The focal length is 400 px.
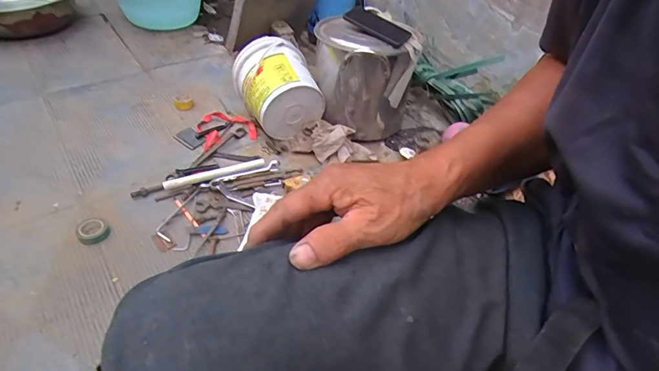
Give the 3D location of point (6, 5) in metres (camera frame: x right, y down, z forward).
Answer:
(-0.741, -0.413, 0.924)

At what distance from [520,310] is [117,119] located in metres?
1.05

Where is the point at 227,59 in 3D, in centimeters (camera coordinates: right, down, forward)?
(-34.1, -41.8, 134.1)

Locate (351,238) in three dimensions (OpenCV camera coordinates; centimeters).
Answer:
(1.4, 3.4, 26.1)

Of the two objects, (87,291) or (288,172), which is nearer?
(87,291)

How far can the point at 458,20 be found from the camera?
1.13 m

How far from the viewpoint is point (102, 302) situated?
69.1 centimetres

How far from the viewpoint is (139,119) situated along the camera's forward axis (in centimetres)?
108.3

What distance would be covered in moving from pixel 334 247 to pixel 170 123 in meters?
0.95

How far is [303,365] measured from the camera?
0.23m

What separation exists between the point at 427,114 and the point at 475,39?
24.0cm

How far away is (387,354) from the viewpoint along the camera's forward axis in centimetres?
25.8

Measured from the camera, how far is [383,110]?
1.07 metres

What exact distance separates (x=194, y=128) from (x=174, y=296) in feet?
2.98

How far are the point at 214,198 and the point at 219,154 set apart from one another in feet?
0.54

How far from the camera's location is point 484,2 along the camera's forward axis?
1.06 m

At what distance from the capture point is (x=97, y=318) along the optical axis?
0.67 metres

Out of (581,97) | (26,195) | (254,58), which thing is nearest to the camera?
(581,97)

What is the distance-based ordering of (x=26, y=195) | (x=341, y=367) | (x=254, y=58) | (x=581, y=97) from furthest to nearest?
(x=254, y=58) → (x=26, y=195) → (x=341, y=367) → (x=581, y=97)

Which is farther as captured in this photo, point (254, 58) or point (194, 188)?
point (254, 58)

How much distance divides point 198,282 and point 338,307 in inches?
3.35

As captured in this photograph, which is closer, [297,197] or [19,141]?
[297,197]

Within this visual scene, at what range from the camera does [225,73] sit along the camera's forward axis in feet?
4.32
